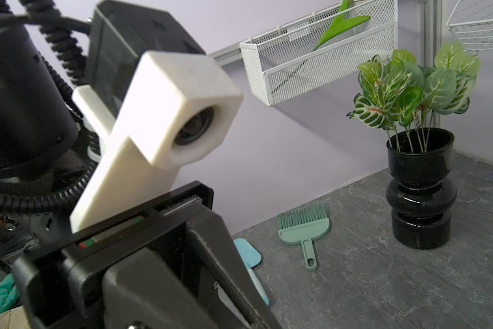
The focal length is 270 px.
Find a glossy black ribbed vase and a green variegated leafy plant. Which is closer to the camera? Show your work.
Glossy black ribbed vase: pixel (422, 192), depth ≈ 42.9 cm
Green variegated leafy plant: pixel (406, 90), depth ≈ 37.4 cm
Compare the depths: 37.4 < 42.9
Closer: green variegated leafy plant
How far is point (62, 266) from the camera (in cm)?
10.9
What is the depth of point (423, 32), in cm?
64.3
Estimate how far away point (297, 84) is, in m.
0.486
